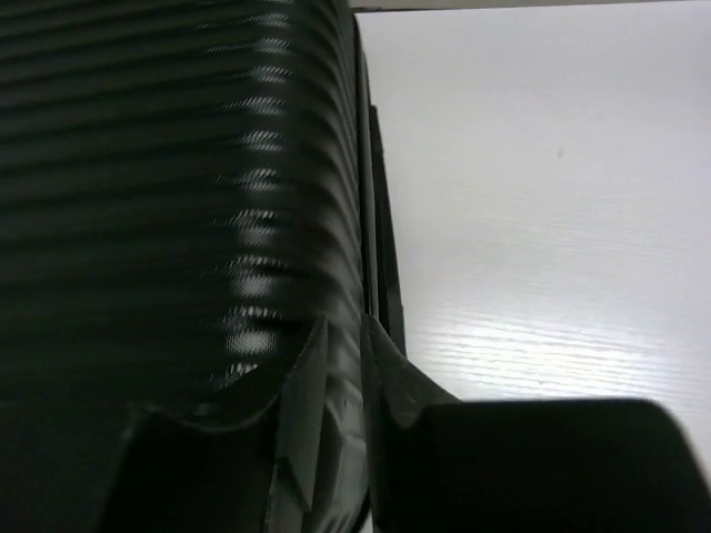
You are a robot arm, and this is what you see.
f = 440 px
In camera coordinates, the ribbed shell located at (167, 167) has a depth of 7.5 inches.
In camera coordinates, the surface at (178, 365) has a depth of 6.1 inches.
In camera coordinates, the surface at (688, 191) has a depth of 14.2 inches.
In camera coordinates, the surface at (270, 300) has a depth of 6.5 inches.
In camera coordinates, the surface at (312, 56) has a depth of 8.6 inches.
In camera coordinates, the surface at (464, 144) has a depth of 16.6 inches.
